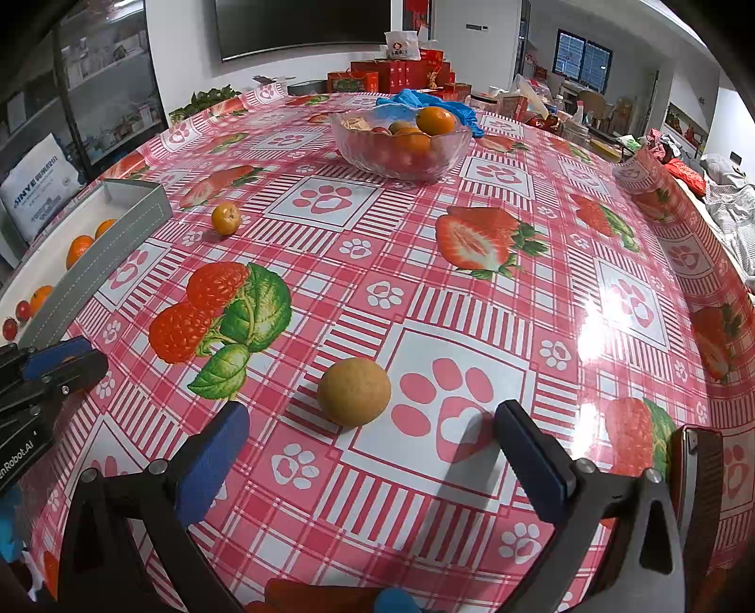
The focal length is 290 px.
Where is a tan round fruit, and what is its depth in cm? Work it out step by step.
Location: (354, 393)
Opposite edges: (320, 407), (388, 377)
Size in the image = sqrt((388 - 320)**2 + (407 - 377)**2) = 74 px
Real size ~ 2.7 cm
Distance = focal length * real size / size in the image = 290 * 2.7 / 74 = 10.6 cm
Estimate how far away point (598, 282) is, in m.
0.162
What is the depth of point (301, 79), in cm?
155.9
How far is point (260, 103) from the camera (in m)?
0.462
